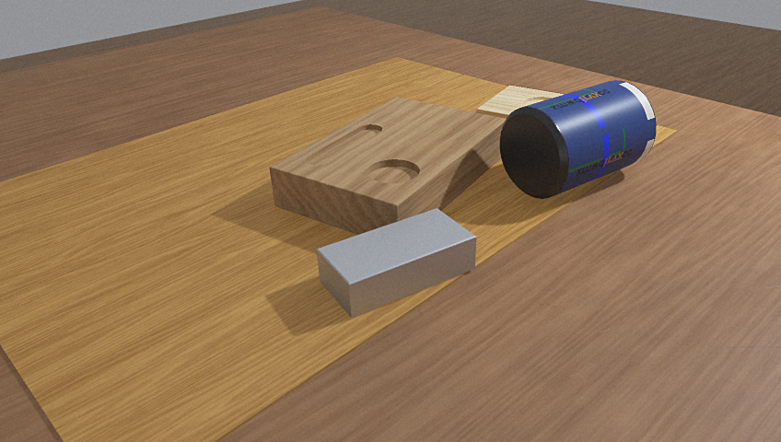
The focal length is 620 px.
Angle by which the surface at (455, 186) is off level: 90 degrees
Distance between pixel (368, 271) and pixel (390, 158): 14.0 centimetres
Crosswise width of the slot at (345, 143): 2.2 centimetres
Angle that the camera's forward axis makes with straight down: 59 degrees
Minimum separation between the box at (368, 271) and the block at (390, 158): 0.6 centimetres
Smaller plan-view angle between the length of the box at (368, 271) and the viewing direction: 60 degrees
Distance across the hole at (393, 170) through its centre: 4.0 centimetres
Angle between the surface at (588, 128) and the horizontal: 50 degrees
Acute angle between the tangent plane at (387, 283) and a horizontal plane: 90 degrees
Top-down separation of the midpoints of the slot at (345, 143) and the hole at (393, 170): 6.6 centimetres
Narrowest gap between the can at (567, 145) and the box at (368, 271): 9.6 centimetres
